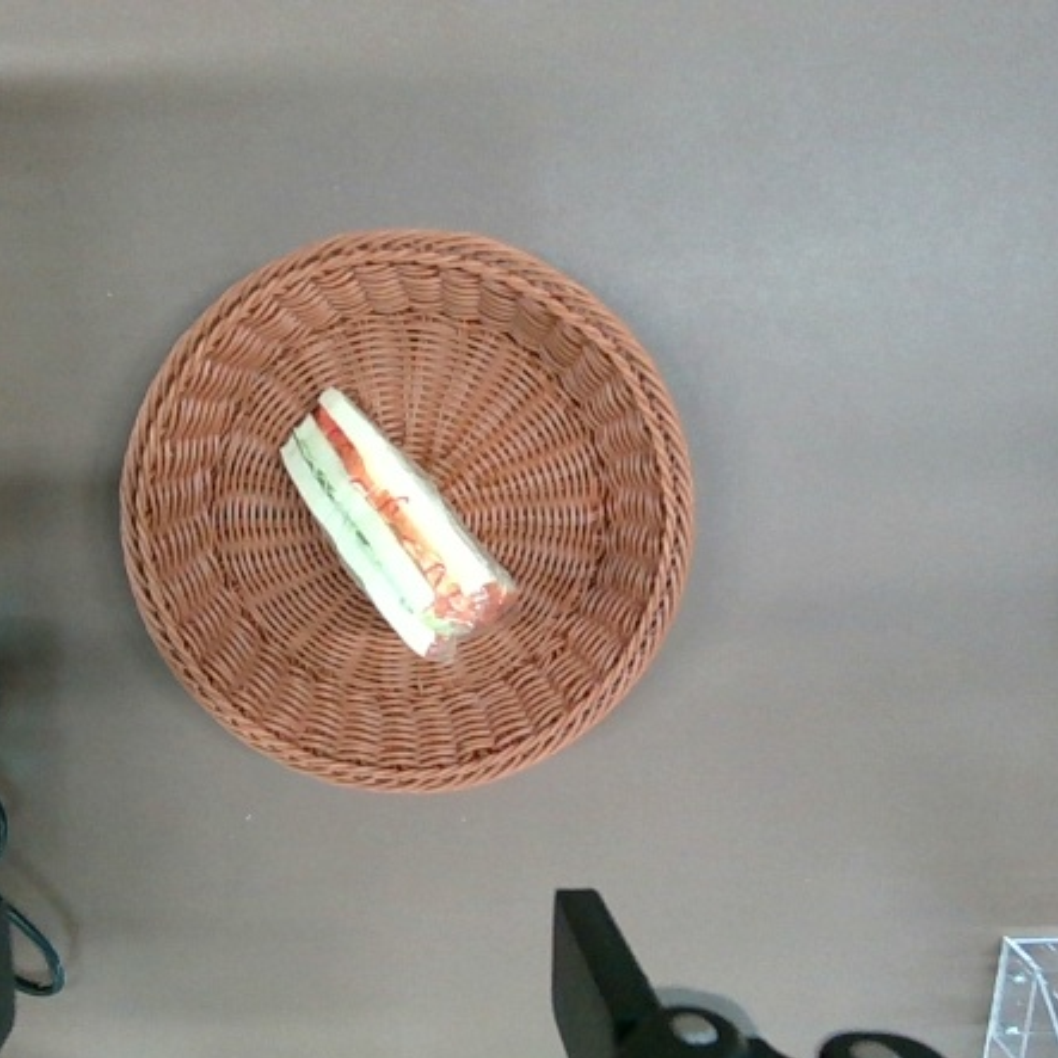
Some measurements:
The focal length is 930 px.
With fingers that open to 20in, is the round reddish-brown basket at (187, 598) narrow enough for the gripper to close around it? yes
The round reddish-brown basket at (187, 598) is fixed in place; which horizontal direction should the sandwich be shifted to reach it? left
